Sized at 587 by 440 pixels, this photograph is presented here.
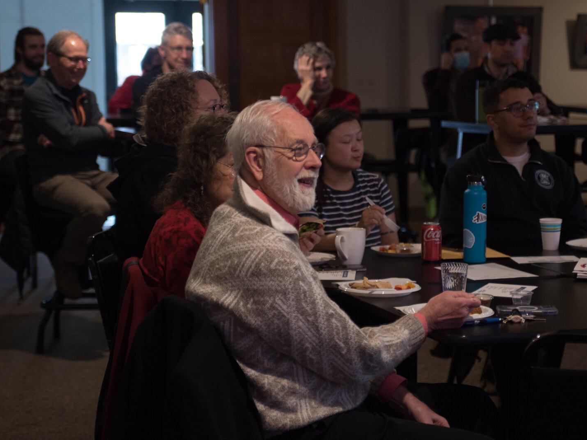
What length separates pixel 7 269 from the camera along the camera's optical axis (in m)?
5.38

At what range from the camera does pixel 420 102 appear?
296 inches

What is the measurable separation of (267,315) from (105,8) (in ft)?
29.4

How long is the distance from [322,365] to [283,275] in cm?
18

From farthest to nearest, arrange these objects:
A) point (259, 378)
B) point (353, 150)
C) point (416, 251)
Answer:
1. point (353, 150)
2. point (416, 251)
3. point (259, 378)

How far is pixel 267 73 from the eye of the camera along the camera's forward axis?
297 inches

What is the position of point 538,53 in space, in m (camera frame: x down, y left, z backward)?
(-1.77, -2.61, -7.69)

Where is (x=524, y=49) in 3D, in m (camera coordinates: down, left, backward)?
(-1.81, -2.46, -7.67)

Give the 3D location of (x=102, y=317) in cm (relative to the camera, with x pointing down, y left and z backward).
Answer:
(28, 54, -204)

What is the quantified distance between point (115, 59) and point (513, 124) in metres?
7.61

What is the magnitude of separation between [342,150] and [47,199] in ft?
5.94

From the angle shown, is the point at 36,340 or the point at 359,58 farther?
the point at 359,58

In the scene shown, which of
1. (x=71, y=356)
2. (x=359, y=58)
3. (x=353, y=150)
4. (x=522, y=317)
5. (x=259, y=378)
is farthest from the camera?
(x=359, y=58)

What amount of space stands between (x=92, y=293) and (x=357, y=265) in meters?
2.02

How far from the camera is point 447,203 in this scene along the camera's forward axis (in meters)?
2.76

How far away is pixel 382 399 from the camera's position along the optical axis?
5.08 feet

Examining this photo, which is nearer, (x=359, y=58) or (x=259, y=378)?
(x=259, y=378)

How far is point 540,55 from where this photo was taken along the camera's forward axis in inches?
304

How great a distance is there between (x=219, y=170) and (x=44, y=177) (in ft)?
7.77

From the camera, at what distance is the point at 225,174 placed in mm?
1799

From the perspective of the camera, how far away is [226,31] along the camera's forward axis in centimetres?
745

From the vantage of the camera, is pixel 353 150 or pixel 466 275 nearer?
pixel 466 275

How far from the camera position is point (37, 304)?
437cm
